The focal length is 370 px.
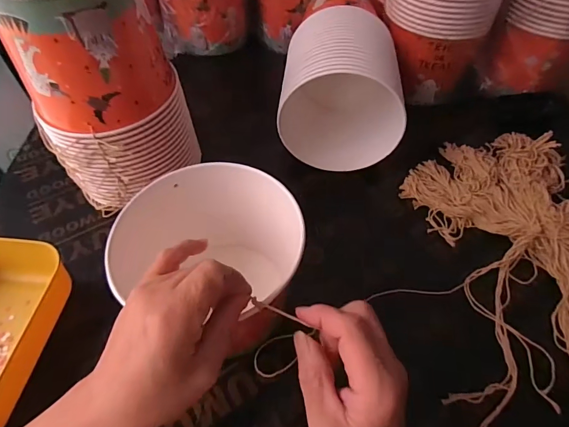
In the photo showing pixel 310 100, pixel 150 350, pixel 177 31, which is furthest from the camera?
pixel 177 31

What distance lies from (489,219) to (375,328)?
1.017 ft

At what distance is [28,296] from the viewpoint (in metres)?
0.436

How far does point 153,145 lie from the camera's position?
18.00 inches

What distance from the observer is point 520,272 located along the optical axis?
0.456m

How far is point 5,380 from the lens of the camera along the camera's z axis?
13.46 inches

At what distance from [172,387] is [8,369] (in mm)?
213

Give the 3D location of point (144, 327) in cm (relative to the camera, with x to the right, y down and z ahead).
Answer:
(-7.8, 6.4, 21.9)

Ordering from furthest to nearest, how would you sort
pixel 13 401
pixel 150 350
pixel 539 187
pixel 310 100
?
pixel 310 100, pixel 539 187, pixel 13 401, pixel 150 350

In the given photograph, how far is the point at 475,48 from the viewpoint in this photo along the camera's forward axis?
0.568 meters

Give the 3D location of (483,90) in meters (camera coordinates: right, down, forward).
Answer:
(0.341, -0.210, 0.613)

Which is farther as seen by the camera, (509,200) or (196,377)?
(509,200)

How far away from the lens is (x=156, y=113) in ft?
1.429

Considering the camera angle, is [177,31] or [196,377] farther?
[177,31]

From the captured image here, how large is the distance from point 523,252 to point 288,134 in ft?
1.213

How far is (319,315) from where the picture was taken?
258 mm

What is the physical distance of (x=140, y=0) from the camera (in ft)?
1.219

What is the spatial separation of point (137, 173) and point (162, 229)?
12.4 centimetres

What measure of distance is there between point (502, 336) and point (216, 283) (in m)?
0.333

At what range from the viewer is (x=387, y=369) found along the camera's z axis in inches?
9.47

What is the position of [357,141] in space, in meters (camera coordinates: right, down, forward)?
(0.118, -0.117, 0.591)

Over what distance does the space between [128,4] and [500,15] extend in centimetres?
52.5

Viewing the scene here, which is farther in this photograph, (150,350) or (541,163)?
(541,163)
